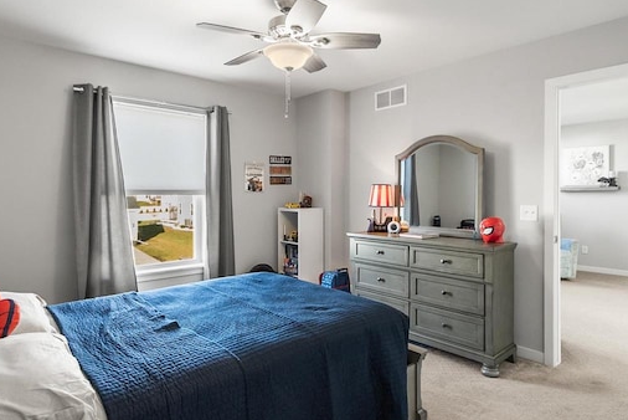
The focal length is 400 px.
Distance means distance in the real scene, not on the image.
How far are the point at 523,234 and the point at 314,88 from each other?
102 inches

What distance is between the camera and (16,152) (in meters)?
3.10

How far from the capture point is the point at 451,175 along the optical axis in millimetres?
3567

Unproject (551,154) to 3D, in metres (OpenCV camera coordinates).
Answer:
(1.80, -0.42, 2.98)

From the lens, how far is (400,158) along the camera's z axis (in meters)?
3.93

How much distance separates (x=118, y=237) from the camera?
11.4ft

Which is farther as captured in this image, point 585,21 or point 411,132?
point 411,132

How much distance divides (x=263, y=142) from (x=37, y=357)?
11.6 ft

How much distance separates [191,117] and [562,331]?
4.16 m

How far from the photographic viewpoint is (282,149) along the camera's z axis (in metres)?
4.76

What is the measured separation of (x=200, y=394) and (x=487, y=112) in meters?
3.08

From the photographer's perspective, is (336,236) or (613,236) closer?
(336,236)

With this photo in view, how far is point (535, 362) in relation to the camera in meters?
3.08

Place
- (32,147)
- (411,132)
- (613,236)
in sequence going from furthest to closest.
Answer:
(613,236)
(411,132)
(32,147)

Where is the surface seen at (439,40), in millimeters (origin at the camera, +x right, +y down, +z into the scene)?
(973, -1309, 3029)

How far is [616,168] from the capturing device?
616 centimetres

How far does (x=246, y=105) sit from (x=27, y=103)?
78.3 inches

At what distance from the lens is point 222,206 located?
13.5 feet

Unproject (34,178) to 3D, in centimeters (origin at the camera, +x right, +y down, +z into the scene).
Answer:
(-220, -25, 318)

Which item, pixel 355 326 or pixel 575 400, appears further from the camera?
pixel 575 400

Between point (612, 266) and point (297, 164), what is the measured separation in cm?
534

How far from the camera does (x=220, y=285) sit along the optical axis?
269 centimetres

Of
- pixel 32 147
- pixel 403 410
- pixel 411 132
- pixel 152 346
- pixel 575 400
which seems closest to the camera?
pixel 152 346
